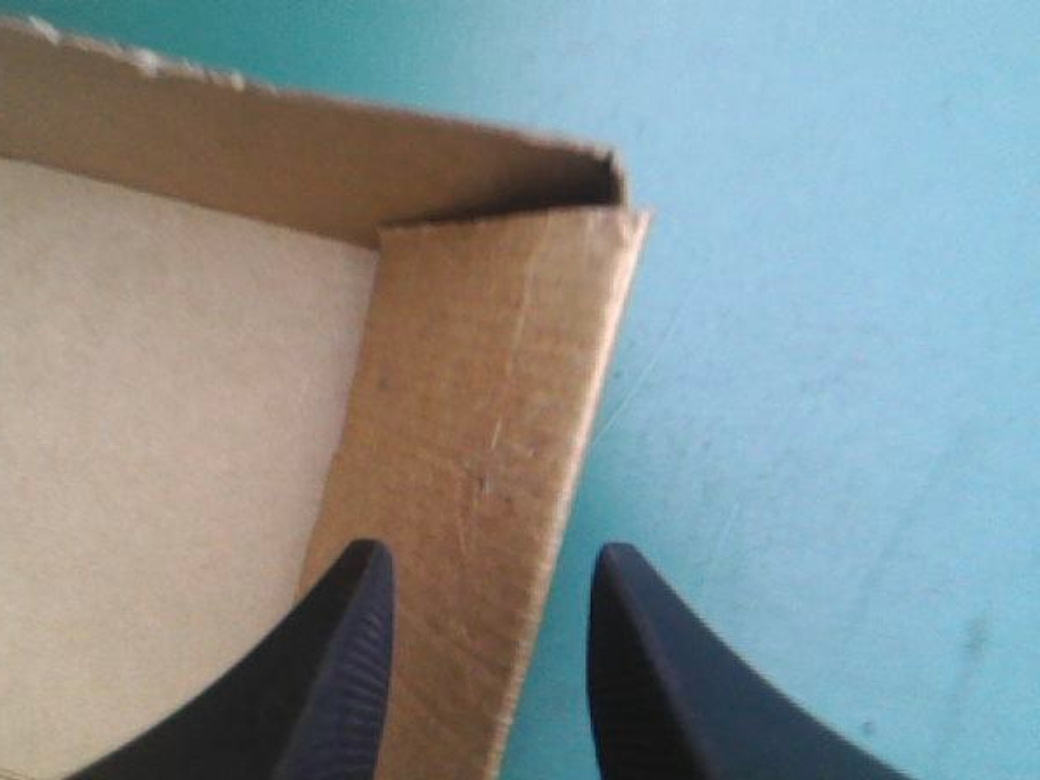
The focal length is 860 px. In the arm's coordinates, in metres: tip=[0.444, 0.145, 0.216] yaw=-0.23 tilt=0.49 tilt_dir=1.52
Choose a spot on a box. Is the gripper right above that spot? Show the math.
Box: at (251, 326)
Spot straight below the gripper: (500, 584)
Gap right in the image ~ -0.079 m
Gap up in the image ~ 0.061 m
Image right, in the arm's axes = (cos(yaw), sin(yaw)) = (cos(-0.23), sin(-0.23)) = (0.974, -0.228)
Image up, in the arm's axes = (-sin(yaw), cos(yaw)) = (0.228, 0.974)
Move = gap right * image right + gap up * image up = -0.079 * (0.974, -0.228) + 0.061 * (0.228, 0.974) = (-0.063, 0.077) m
New position = tip + move = (0.444, 0.145) + (-0.063, 0.077) = (0.381, 0.222) m
Length of the move = sqrt((-0.063)**2 + 0.077**2) = 0.099 m
Lined up (within 0.02 m)? 0.099 >= 0.02, so no
